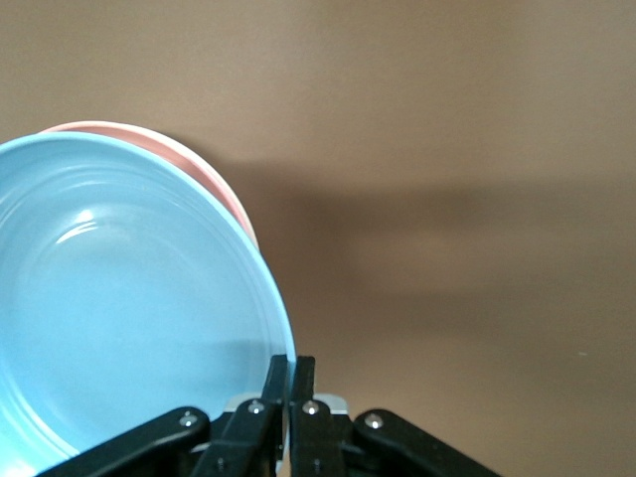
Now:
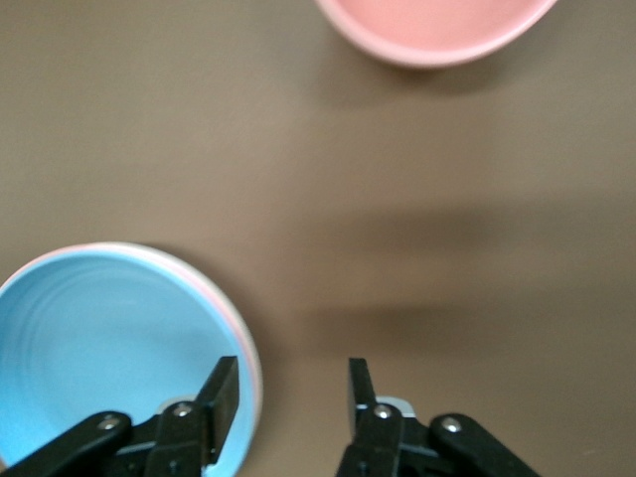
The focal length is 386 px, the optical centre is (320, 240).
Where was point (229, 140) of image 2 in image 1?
[230, 20]
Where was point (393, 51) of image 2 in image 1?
out of view
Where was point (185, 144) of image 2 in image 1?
[184, 24]
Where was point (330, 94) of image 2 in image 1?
out of view
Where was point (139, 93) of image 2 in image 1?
out of view
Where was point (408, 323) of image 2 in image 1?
[408, 220]
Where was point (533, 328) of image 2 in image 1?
[532, 229]
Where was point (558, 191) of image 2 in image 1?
[571, 82]
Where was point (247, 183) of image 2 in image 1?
[248, 68]
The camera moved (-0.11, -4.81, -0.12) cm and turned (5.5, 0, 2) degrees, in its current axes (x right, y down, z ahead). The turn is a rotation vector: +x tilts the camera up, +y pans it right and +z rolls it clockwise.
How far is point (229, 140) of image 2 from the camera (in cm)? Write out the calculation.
Match in image 1: (230, 20)
Lens distortion: small
Corrected for the turn = (230, 20) rotated by (-5.5, 0, -2) degrees = (228, 70)
Disparity in y = 70 - 140 = -70 px
Pixels from centre = 70 - 240 = -170 px
Depth = (focal length * move down - pixels from centre * move ahead) / disparity = (386 * (-4.81) - (-170) * (-0.12)) / (-70) = (-1856.66 - 20.4) / (-70) = -1877.06 / (-70) = 26.8 cm
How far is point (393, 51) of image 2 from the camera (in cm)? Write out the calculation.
Match in image 1: out of view, so can't triangulate
Depth by eye ≈ 19.4 cm
